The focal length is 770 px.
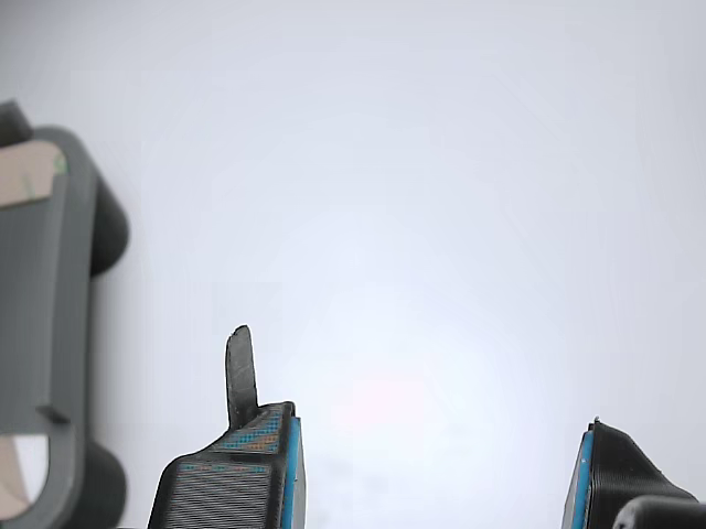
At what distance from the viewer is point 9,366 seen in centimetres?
24.8

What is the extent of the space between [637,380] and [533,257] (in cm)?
6.6

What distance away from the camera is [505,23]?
357 millimetres

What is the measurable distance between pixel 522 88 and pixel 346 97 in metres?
0.08

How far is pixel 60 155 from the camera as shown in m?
0.28

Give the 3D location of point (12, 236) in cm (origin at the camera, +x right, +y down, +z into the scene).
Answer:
(-14.0, -1.8, 27.1)

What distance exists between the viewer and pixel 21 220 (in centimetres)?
27.4

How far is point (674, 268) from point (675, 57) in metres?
0.12

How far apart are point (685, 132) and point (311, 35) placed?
0.625 ft

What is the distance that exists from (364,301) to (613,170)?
124 mm

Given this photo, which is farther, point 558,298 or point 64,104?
point 64,104

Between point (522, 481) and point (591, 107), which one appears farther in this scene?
point (591, 107)

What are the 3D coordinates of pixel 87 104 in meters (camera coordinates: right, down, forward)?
(-0.145, -0.093, 0.362)

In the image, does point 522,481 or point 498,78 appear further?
point 498,78

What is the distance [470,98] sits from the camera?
0.34 meters

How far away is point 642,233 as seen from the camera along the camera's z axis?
0.30 meters

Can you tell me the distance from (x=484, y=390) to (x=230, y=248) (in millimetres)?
121

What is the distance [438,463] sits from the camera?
0.884ft

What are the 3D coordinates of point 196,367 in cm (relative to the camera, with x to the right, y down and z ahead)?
(-6.7, 3.4, 29.5)

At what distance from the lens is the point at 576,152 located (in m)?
0.32

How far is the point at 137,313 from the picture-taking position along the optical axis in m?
0.31
